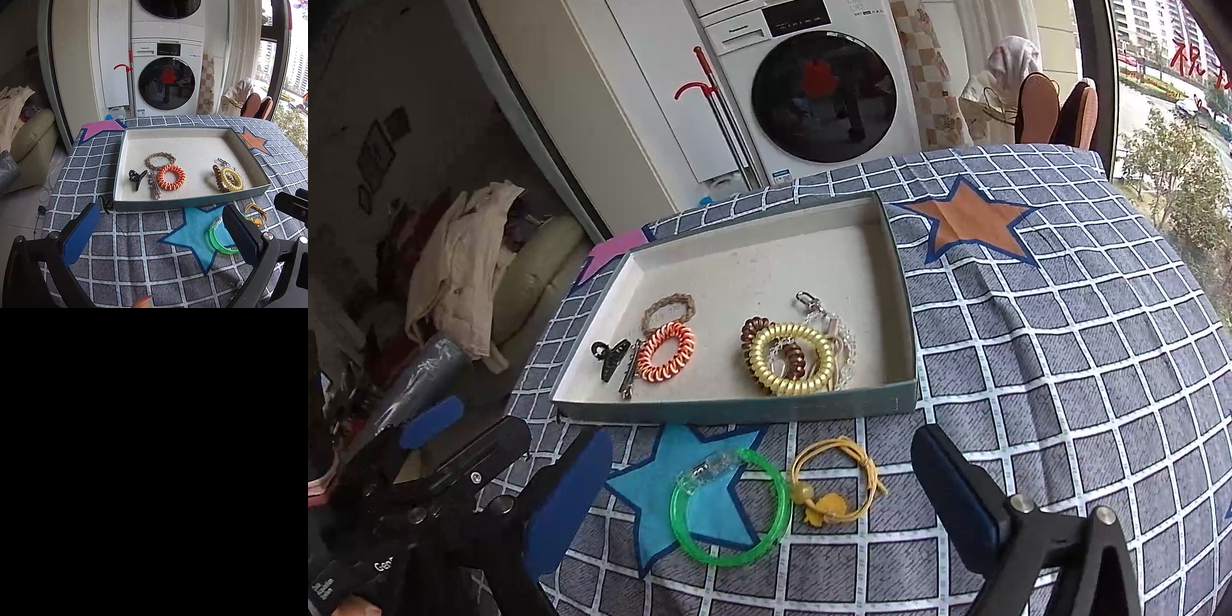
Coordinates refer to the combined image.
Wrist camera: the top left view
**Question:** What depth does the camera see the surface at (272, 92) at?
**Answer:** 80.0cm

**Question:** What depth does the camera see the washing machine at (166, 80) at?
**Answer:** 113.3cm

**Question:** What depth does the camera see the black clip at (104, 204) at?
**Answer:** 23.2cm

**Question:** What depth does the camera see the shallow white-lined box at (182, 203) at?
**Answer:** 21.4cm

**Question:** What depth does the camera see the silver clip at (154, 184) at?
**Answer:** 25.8cm

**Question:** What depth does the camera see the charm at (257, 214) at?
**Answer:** 20.2cm

